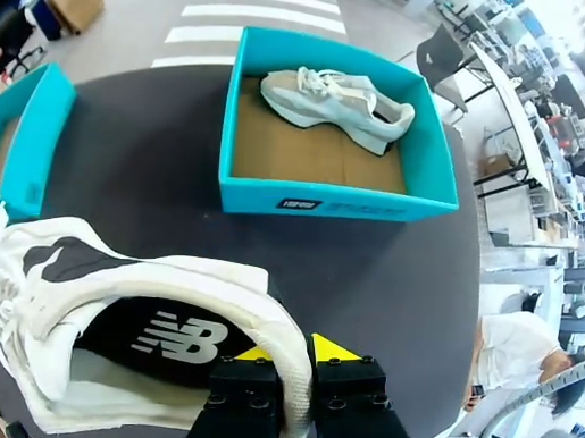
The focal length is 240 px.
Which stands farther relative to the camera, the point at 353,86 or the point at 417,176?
the point at 417,176

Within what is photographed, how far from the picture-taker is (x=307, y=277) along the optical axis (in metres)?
0.391

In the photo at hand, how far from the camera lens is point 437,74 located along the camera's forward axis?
1034 millimetres

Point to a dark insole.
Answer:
(164, 337)

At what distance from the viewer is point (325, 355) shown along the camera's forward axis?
0.087 metres

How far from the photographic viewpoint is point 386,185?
464 mm

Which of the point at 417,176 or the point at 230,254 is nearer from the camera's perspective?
the point at 230,254

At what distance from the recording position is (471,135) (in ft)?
6.210

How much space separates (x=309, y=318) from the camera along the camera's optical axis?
1.241 feet

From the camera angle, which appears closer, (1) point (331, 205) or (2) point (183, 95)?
(1) point (331, 205)

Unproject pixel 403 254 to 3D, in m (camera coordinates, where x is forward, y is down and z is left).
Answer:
(0.450, 0.069, -0.229)

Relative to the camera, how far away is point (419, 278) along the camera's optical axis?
1.483 feet

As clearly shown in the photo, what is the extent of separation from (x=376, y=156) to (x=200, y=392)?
1.619 feet

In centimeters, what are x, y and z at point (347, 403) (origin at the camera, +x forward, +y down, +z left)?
(6.2, 6.2, -1.9)

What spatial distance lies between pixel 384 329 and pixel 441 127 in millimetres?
411

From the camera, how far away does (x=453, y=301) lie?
0.473 metres

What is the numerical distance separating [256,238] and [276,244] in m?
0.035

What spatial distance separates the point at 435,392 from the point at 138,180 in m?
0.827
